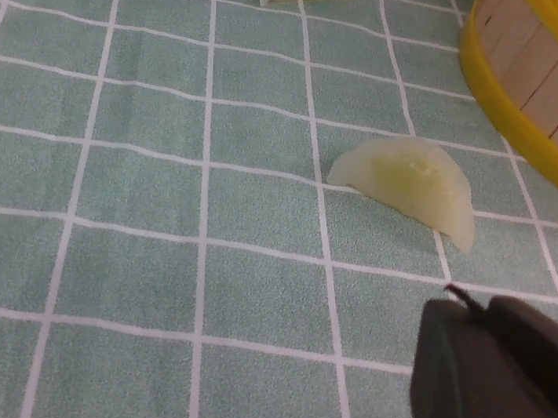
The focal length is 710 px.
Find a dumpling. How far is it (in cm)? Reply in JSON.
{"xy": [400, 169], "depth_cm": 28.9}
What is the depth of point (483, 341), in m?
0.100
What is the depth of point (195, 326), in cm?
22.7
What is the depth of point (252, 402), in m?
0.214
